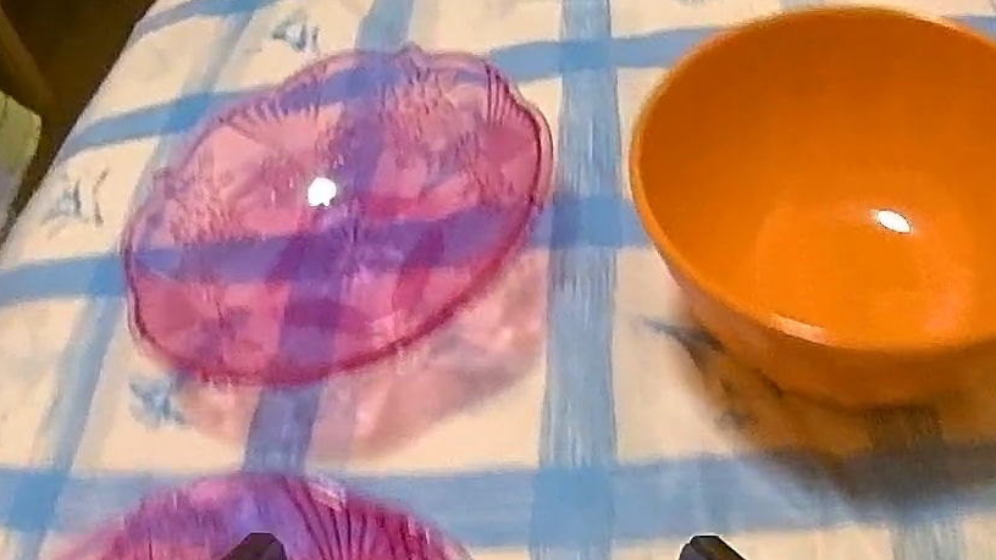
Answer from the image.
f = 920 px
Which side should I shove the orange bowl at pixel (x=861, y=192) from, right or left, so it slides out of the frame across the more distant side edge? right
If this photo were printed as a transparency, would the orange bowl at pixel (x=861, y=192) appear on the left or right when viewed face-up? right
